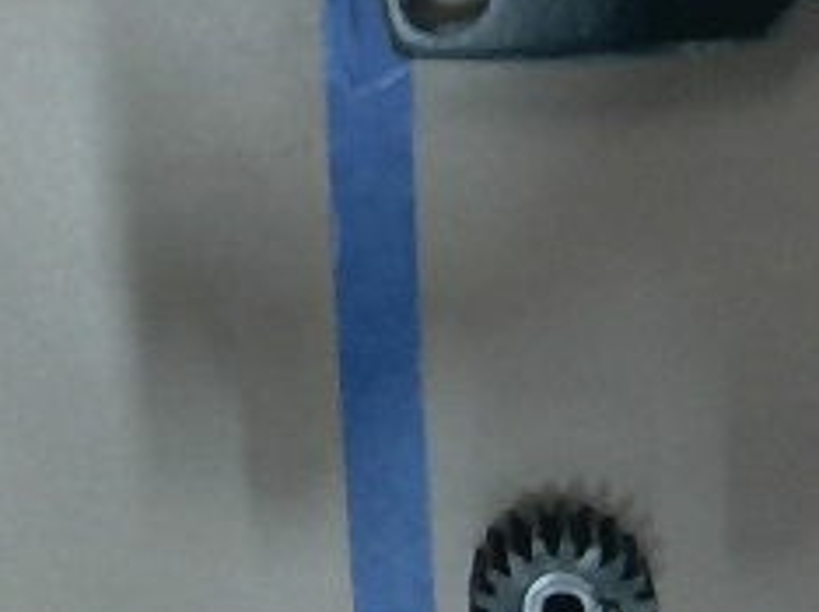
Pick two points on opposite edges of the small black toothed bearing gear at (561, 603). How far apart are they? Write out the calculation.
True span ≈ 2.1 cm
Edge pixels: (470, 603), (656, 603)
Span in pixels = 656 - 470 = 186 px
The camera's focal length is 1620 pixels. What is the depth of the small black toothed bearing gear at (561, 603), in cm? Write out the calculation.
Depth = focal length × true span / span in pixels = 1620 × 2.1 / 186 = 18.3 cm
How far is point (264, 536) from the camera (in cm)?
19.8
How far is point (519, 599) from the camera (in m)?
0.19
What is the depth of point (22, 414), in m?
0.20
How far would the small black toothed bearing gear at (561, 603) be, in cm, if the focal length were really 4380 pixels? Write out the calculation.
Depth = focal length × true span / span in pixels = 4380 × 2.1 / 186 = 49.5 cm
